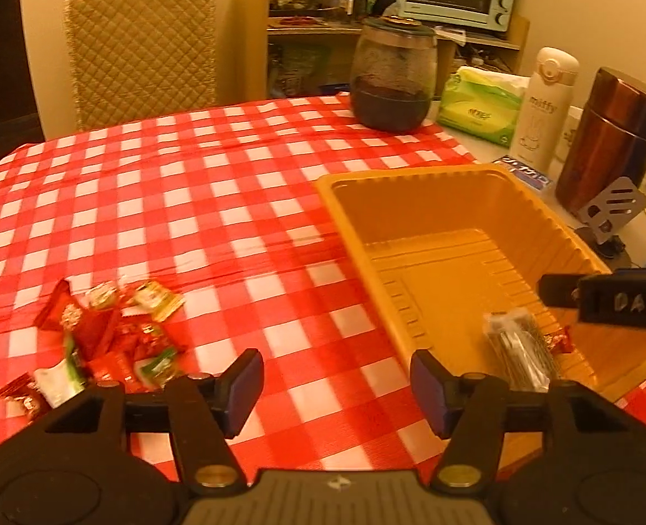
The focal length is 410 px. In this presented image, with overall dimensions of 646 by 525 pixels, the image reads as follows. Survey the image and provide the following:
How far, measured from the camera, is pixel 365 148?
1.779 ft

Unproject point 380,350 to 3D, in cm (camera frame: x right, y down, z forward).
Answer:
(4.4, 6.7, 30.8)

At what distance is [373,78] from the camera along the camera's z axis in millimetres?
536

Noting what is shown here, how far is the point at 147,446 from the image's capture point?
23.4cm

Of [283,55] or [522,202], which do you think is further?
[283,55]

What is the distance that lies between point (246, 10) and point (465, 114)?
0.779m

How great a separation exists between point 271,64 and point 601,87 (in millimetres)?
1128

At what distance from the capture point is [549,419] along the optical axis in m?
0.074

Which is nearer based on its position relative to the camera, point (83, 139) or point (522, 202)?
point (522, 202)

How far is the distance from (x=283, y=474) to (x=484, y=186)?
15.82 inches

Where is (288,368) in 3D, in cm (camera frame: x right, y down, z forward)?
(-2.5, 7.5, 29.0)

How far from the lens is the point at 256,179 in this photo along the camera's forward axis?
46.9cm

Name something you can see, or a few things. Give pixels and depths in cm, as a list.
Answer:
- yellow tray (460,216): 41.3 cm

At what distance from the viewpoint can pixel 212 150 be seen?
1.645ft

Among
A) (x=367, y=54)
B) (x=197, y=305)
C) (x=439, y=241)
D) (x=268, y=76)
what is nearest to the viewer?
(x=197, y=305)

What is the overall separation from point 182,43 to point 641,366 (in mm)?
1203

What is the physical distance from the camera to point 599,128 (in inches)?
15.90

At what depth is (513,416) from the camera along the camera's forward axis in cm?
8.5
